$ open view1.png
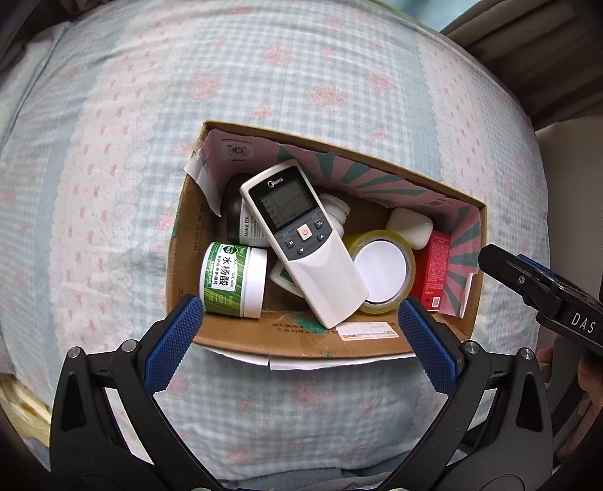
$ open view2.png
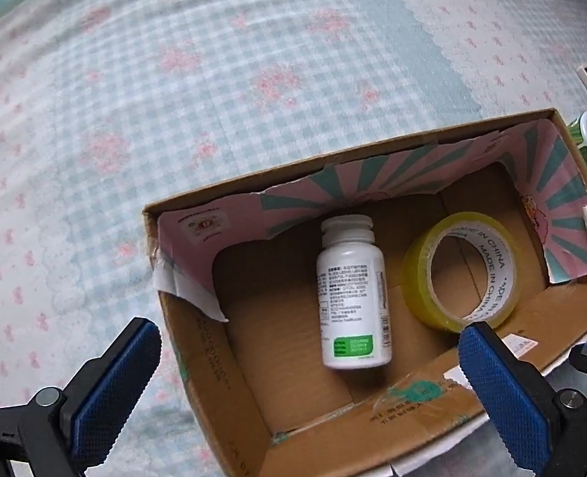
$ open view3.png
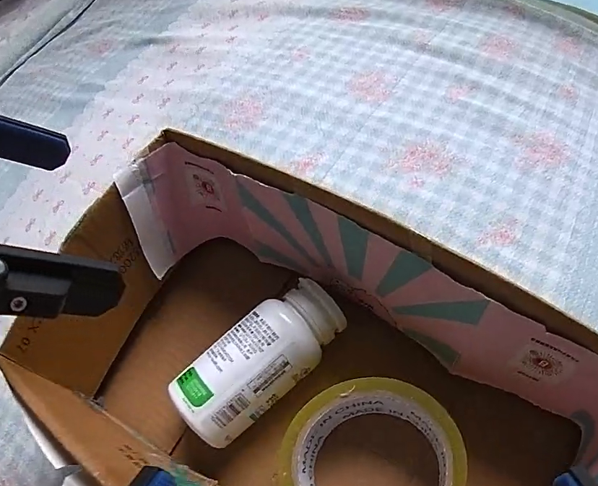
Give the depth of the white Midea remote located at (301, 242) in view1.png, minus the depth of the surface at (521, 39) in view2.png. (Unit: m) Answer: -0.156 meters
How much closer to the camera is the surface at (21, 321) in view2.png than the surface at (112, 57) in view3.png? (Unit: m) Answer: 0.300 meters
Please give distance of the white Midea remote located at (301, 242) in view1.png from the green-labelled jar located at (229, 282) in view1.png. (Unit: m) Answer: 0.071 meters
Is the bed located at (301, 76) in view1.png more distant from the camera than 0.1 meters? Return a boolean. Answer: true
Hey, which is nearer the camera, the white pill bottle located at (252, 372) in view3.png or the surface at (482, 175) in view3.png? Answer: the white pill bottle located at (252, 372) in view3.png
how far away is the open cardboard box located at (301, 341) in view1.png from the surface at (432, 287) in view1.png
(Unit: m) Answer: 0.185 meters
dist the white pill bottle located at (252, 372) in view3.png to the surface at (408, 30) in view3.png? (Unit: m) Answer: 0.411 meters
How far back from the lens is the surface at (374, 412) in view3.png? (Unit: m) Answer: 0.241 meters
